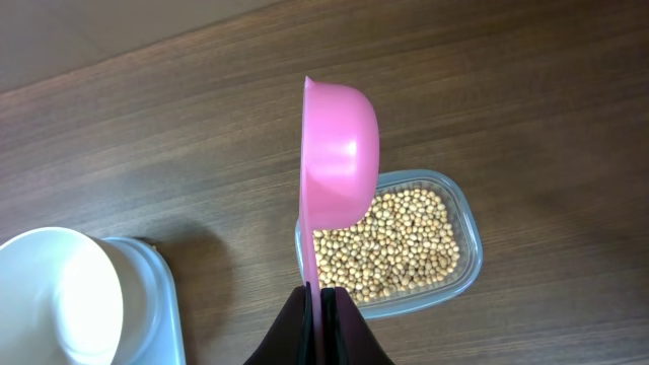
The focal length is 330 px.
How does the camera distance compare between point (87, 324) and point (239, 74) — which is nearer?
point (87, 324)

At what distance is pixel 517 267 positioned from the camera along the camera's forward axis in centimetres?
33.9

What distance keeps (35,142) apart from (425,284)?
1.776 feet

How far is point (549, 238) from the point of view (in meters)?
0.34

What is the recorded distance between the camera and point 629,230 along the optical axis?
1.090 ft

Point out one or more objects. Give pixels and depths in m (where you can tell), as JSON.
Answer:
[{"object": "clear rectangular plastic tub", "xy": [469, 254]}, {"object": "small tan-yellow beans", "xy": [390, 243], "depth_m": 0.318}, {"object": "pink plastic scoop", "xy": [340, 152]}]

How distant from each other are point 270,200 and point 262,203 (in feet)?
0.03

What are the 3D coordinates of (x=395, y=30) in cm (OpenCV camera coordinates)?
(9.5, -19.2, 41.7)

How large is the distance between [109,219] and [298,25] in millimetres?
352

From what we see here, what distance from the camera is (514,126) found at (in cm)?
37.0

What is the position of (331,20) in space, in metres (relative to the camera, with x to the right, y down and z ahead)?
(0.013, -0.213, 0.433)

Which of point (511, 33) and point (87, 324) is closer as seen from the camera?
point (87, 324)

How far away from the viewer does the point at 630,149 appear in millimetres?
348

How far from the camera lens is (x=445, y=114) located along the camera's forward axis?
38.4 centimetres

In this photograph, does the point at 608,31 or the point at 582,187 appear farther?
the point at 608,31

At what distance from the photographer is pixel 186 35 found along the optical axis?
45.9 centimetres

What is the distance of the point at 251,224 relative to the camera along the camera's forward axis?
38.8 cm

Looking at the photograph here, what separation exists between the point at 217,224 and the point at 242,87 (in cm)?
17.9
